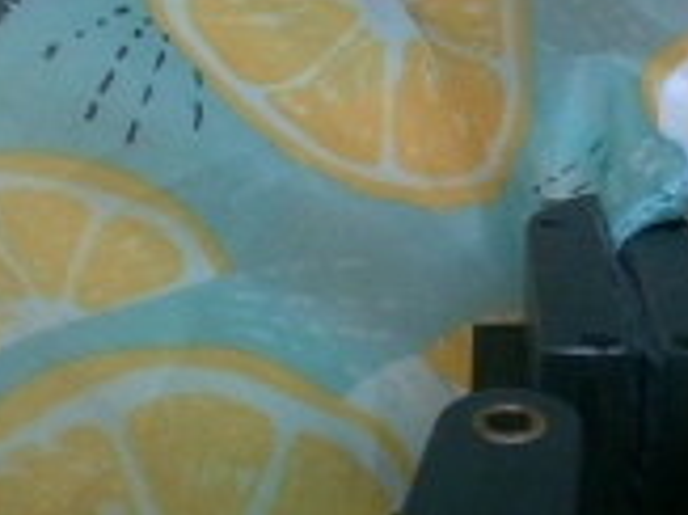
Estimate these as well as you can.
Determine whether the surface at column 449, row 479 is located at a distance greater than 30 mm from the camera. Format: JSON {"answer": true}
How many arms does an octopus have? An octopus has eight arms.
The surface at column 27, row 407: more than 82 mm from the lens or not? Format: JSON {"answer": true}
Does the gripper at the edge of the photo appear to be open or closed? The gripper appears to be closed, with its dark jaws close together.
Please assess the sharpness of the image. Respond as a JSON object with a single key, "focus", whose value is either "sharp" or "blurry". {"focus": "blurry"}
Of the cloth near column 154, row 90 and the surface at column 69, row 386, is the latter farther from the camera? Format: JSON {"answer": false}
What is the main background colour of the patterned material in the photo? Pale blue-green
